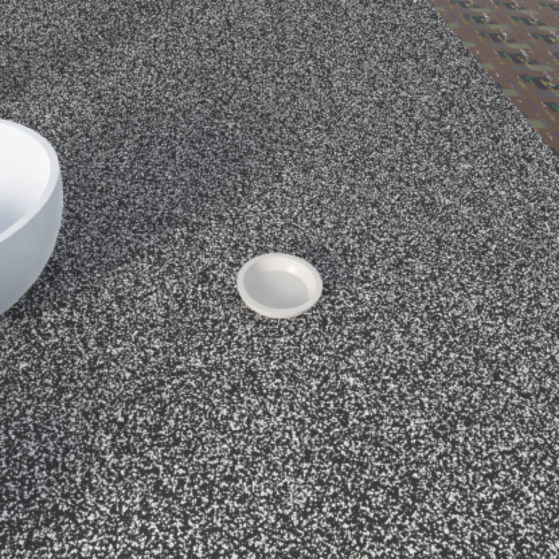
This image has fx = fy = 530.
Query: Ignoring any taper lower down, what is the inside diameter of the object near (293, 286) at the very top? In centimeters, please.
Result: 4 cm
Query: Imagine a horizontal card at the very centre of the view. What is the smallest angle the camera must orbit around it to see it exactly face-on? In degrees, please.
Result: 45°
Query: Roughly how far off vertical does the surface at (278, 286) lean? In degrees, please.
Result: 90°
